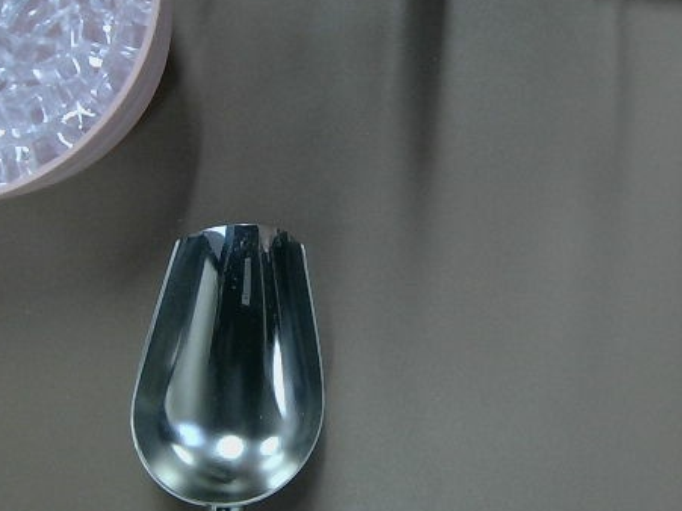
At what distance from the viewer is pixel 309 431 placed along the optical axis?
35.6cm

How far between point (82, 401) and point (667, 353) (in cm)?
33.0

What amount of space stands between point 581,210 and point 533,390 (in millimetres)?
105

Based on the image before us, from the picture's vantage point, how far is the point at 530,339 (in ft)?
1.266

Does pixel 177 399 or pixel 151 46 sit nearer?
pixel 151 46

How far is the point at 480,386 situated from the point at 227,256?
0.157m

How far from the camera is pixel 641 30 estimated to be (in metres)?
0.388

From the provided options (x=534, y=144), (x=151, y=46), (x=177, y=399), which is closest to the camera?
(x=151, y=46)

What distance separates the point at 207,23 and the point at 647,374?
12.60 inches

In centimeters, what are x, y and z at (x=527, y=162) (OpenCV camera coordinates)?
(10.6, -5.3, 39.0)

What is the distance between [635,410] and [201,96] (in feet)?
0.995

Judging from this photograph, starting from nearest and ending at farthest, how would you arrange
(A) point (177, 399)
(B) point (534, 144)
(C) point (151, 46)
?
1. (C) point (151, 46)
2. (A) point (177, 399)
3. (B) point (534, 144)

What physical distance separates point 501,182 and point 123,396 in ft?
0.805

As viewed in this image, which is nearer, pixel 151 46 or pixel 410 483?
pixel 151 46

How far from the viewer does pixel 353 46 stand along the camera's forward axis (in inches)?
15.82

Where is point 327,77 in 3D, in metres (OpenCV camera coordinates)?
(-0.008, -0.102, 0.402)

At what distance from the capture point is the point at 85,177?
412mm

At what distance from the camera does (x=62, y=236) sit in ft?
1.349

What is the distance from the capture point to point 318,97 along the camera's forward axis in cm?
40.2

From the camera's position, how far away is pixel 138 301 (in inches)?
15.98

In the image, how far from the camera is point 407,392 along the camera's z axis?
0.391 m

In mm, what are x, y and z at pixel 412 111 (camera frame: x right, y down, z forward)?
(41, -83, 397)
